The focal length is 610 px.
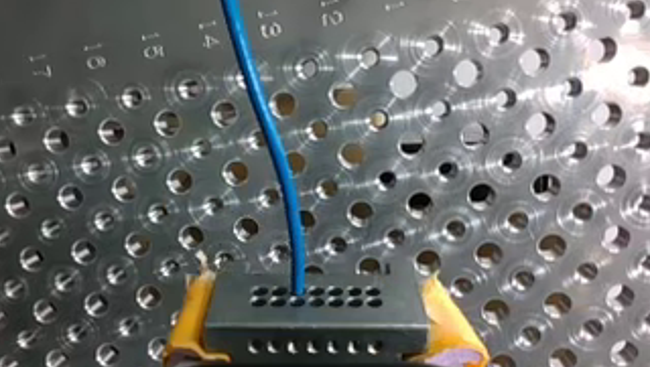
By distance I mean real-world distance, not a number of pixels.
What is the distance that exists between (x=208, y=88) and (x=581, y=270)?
0.138 metres

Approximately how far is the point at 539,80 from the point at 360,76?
0.056m

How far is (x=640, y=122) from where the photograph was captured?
0.643 ft

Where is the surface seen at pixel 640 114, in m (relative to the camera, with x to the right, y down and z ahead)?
(0.098, -0.021, 0.195)

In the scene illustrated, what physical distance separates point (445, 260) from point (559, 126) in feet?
0.184

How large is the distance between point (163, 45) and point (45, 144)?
55mm

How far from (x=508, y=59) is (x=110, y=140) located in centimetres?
13.4

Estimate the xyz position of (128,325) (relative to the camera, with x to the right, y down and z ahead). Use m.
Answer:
(-0.072, 0.052, 0.220)

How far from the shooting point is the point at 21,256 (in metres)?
0.219

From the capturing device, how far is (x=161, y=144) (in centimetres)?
20.8

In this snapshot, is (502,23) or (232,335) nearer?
(232,335)

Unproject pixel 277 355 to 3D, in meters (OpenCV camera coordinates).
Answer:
(-0.009, 0.032, 0.113)

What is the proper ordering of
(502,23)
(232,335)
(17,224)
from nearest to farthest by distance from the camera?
(232,335) < (502,23) < (17,224)

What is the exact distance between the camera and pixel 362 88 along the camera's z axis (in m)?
0.200

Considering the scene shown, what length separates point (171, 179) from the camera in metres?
0.210

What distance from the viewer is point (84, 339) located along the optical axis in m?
0.222

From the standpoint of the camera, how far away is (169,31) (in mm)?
202

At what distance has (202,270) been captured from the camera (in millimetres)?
214

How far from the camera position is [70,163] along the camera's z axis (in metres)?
0.212

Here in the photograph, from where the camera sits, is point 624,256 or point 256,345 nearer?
point 256,345

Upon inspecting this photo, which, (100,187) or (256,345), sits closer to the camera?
(256,345)

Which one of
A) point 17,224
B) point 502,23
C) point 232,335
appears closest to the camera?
point 232,335

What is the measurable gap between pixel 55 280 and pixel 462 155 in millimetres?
150
